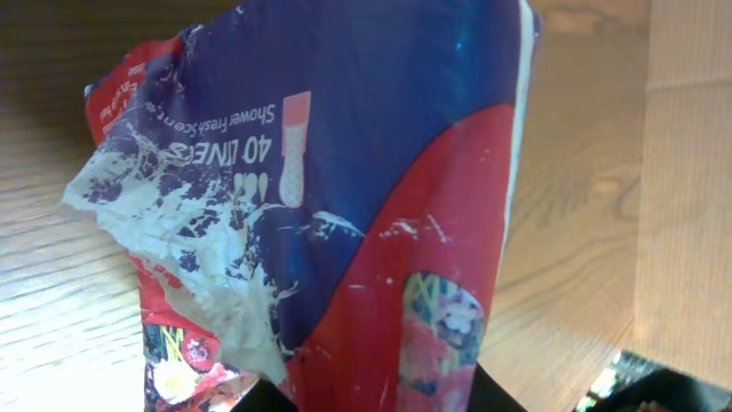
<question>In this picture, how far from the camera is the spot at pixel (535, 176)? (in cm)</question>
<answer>Roughly 34.6 cm</answer>
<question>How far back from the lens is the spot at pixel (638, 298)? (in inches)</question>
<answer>Roughly 22.4 in</answer>
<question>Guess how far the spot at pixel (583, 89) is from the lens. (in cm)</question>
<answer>Roughly 38.9 cm</answer>
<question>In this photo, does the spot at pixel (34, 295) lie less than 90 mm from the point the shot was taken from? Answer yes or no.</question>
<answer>No</answer>
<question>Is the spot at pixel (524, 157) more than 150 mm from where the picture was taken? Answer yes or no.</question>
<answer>Yes</answer>
